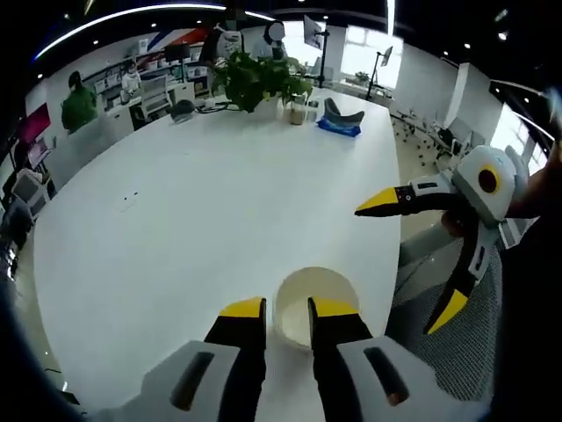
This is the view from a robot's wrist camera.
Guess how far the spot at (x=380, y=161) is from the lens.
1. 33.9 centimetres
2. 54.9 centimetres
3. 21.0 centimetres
2.
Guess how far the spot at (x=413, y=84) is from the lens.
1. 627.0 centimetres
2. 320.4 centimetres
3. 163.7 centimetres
2.
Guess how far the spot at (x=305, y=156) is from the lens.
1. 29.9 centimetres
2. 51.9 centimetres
2.
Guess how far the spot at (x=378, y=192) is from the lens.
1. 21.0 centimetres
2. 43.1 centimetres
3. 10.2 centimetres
2.
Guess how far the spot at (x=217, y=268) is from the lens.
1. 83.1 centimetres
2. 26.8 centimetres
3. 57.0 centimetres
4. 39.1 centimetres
2.
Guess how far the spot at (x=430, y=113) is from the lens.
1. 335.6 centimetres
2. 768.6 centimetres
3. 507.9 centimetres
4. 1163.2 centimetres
1.
